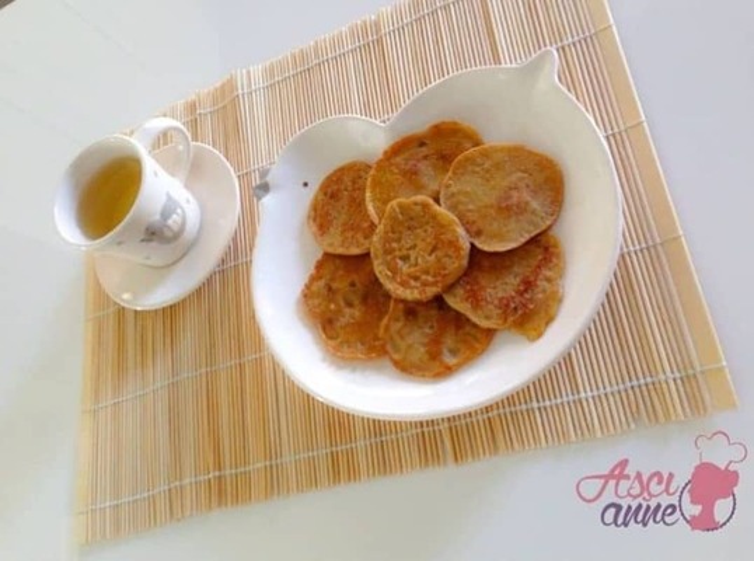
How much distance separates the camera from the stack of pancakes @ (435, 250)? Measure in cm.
Estimated at 59.7 centimetres.
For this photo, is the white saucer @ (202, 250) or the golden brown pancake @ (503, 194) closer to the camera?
The golden brown pancake is nearer.
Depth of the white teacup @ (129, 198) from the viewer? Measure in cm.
Maybe 67.4 centimetres.
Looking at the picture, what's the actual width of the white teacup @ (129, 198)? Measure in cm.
roughly 8.6 centimetres
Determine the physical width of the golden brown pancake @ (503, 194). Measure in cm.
The golden brown pancake @ (503, 194): about 7.5 centimetres.
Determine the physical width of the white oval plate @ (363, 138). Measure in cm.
I'd estimate 24.3 centimetres.
